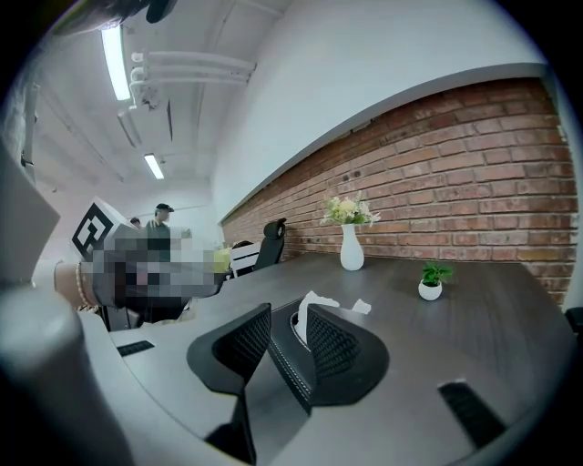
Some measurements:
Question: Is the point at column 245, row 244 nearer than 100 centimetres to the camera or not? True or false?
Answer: false

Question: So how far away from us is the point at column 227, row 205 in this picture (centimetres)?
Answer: The depth is 252.8 centimetres.

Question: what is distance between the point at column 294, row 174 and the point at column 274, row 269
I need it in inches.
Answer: My estimate is 29.4 inches.

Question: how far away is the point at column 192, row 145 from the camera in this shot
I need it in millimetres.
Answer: I'd say 2412 millimetres.

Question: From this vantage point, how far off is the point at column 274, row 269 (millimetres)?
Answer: 790 millimetres from the camera.

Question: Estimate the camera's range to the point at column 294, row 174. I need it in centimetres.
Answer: Its depth is about 104.0 centimetres.

